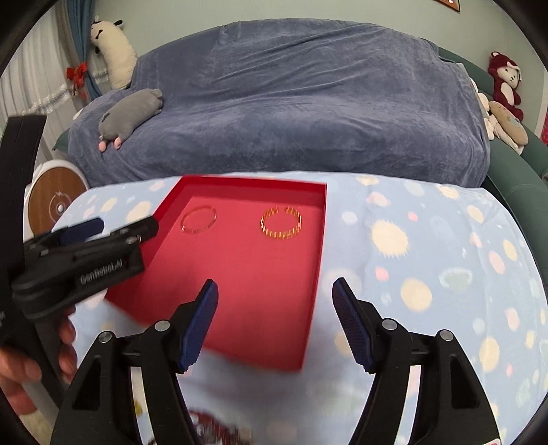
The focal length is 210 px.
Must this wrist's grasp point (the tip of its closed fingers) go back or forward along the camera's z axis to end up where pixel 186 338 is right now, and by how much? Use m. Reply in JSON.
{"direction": "back", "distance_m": 0.059}

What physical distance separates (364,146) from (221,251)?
0.673 m

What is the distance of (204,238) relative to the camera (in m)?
0.304

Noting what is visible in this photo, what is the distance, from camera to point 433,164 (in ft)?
2.227

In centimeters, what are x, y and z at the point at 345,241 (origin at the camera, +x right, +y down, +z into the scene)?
(9.8, 1.4, 28.1)

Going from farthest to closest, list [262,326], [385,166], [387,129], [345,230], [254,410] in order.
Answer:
[385,166] > [387,129] > [345,230] > [262,326] > [254,410]

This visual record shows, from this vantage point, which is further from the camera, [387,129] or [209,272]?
[387,129]

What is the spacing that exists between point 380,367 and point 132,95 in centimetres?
141.2

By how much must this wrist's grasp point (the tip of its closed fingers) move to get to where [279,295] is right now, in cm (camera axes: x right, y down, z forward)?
(0.4, 3.9, 10.9)

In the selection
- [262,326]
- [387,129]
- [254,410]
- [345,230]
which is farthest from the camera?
[387,129]

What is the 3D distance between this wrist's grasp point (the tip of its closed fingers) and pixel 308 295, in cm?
11.8

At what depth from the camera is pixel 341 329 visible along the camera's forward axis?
0.204 metres

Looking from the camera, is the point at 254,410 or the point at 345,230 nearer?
the point at 254,410

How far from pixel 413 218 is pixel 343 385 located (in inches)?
10.78

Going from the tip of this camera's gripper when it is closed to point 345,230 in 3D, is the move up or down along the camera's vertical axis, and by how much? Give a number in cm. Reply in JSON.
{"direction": "up", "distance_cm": 3.7}

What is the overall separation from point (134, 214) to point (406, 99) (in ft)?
3.929

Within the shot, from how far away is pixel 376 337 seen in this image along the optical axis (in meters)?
0.069

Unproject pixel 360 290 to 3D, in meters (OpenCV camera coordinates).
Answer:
(0.102, 0.071, 0.232)

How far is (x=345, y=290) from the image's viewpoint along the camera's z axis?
101mm

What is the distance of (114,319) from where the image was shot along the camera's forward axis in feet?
0.721

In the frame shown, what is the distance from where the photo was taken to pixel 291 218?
0.315 meters

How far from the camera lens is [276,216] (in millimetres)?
321

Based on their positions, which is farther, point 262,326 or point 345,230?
point 345,230

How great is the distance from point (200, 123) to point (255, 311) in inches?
32.49

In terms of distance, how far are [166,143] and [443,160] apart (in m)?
1.188

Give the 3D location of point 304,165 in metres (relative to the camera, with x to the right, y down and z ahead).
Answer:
(0.113, -0.249, 0.776)

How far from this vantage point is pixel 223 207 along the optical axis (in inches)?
13.47
